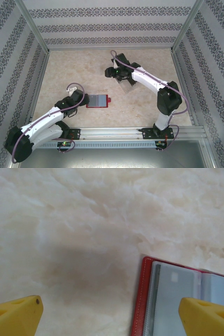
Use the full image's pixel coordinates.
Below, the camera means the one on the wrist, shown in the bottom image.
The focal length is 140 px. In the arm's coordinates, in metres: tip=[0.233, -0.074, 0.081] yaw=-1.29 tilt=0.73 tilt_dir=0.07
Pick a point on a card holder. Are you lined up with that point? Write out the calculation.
Card holder: pixel (168, 301)
Going straight down, the gripper lands at: (99, 297)
Offset right in the picture ≈ 0.082 m
Offset up in the picture ≈ -0.005 m
Picture right, in the arm's axes = (cos(yaw), sin(yaw)) = (cos(-1.29), sin(-1.29)) = (0.277, -0.961)
Picture up, in the arm's axes = (-sin(yaw), cos(yaw)) = (0.961, 0.277)
Move = offset right × picture right + offset up × picture up = 0.082 × (0.277, -0.961) + (-0.005) × (0.961, 0.277) = (0.018, -0.080) m
Target = tip + move = (0.233, -0.074) + (0.018, -0.080) = (0.251, -0.154) m
Length of the move = √(0.018² + (-0.080)²) = 0.082 m
Lined up (within 0.02 m)? 0.082 ≥ 0.02, so no
